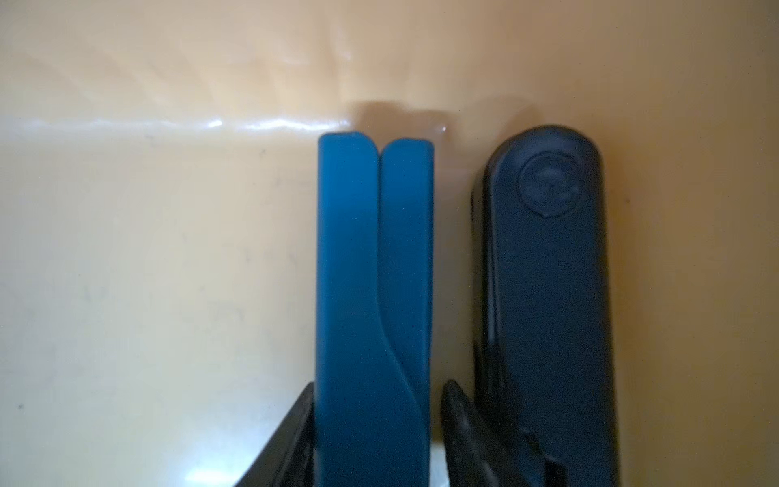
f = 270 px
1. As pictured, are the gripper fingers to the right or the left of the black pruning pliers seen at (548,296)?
left
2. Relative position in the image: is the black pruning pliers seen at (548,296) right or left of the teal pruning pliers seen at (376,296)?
right
